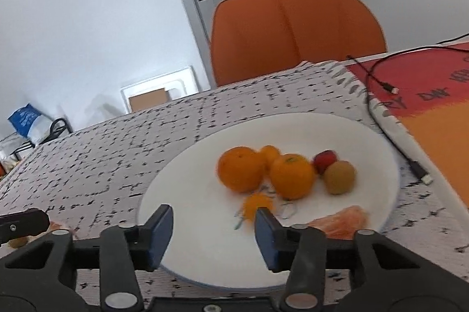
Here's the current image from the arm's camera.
Q: Quick check: width of the small orange seen at (291,173)? (Unit: cm) A rough figure will do.
A: I'd say 4 centimetres.
Q: Say the depth of the white plate seen at (209,252). (Unit: cm) A rough figure will do.
A: The camera is 22 centimetres from the white plate seen at (209,252).
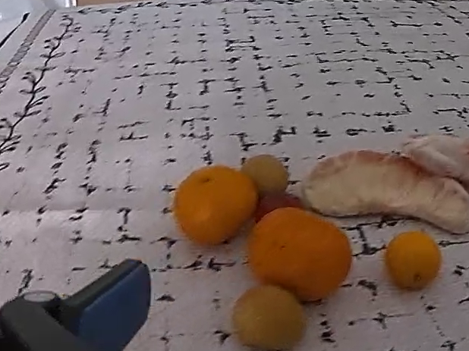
Q: Quick check: width of the tan round fruit seen at (267,315)? (Unit: cm) A rough figure will do.
A: I'd say 3 centimetres.
Q: Say the depth of the tan round fruit seen at (267,315). (Unit: cm) A rough figure will do.
A: The camera is 20 centimetres from the tan round fruit seen at (267,315).
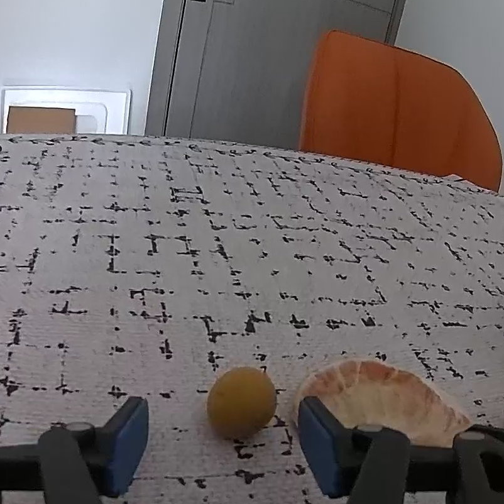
Q: Say the depth of the small yellow-orange round fruit seen at (242,396). (Unit: cm) A rough figure will do.
A: The camera is 17 centimetres from the small yellow-orange round fruit seen at (242,396).
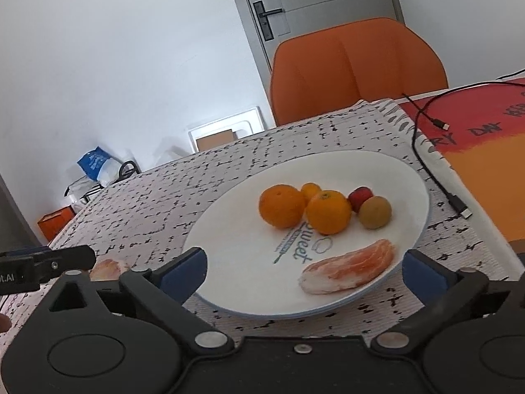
Q: Say the depth of the plate seen at (256,261). (Unit: cm) A rough figure will do.
A: The camera is 26 centimetres from the plate seen at (256,261).
